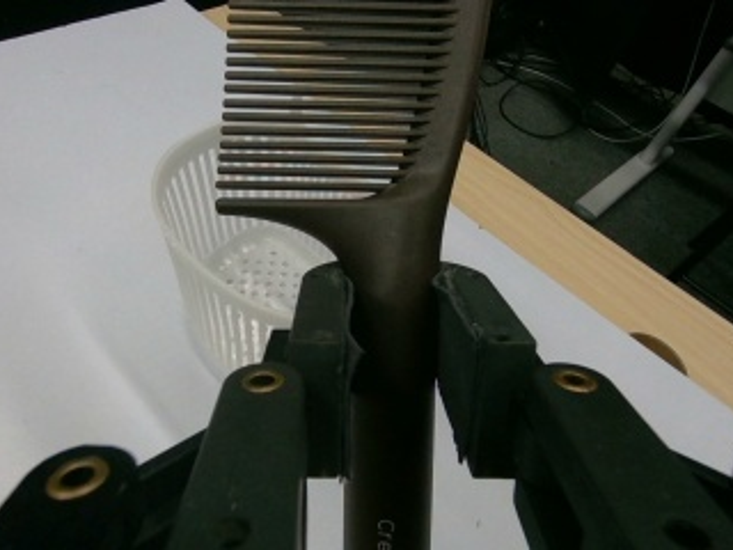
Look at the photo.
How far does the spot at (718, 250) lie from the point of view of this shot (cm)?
137.1 cm
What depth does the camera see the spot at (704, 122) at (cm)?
159.5 cm
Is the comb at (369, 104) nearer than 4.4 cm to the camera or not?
no
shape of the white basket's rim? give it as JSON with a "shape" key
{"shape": "rounded"}
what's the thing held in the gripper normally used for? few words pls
combing or styling hair
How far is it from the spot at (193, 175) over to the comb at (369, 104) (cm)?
18.8 cm
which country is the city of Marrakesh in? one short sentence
Marrakesh is in Morocco.
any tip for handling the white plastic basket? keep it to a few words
grip gently, don't crush the slatted sides
